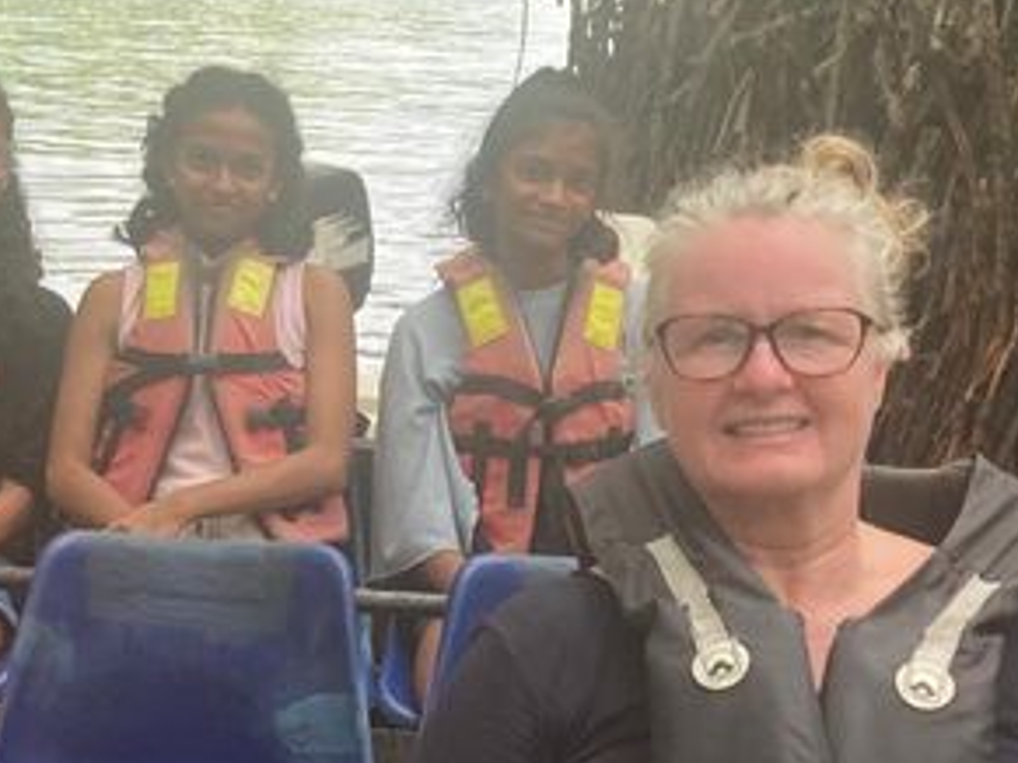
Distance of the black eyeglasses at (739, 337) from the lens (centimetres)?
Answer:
179.3 cm
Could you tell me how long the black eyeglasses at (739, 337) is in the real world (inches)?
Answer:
5.3 in
